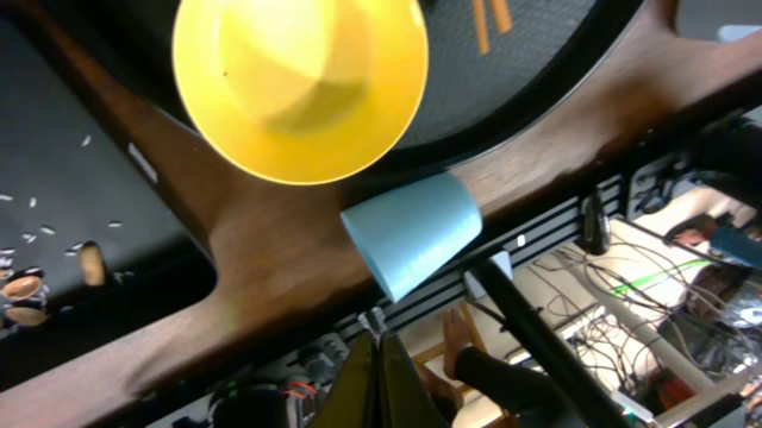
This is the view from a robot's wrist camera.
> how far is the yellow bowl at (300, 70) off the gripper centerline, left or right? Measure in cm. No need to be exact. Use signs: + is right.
-5
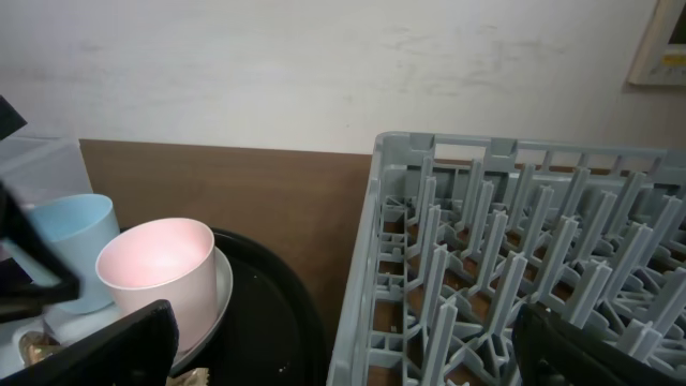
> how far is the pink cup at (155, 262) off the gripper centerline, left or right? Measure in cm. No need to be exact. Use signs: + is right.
-15
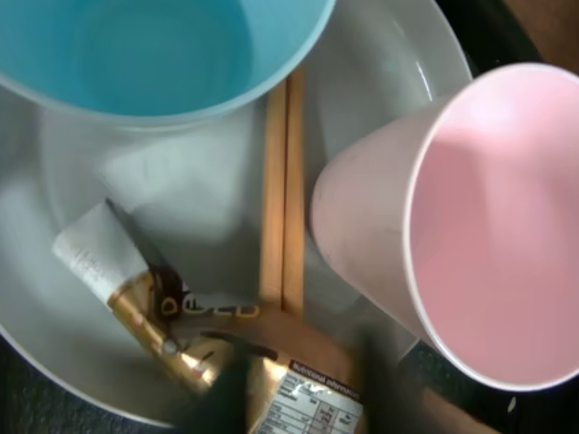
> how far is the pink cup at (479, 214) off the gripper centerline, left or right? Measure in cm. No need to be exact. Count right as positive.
6
